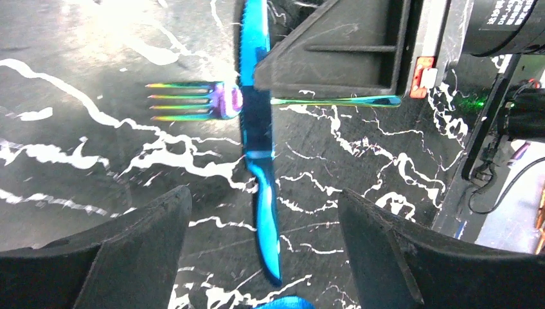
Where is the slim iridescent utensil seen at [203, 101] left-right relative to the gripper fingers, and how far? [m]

Left: 0.036 m

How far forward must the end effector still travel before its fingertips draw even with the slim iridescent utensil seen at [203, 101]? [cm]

5.1 cm

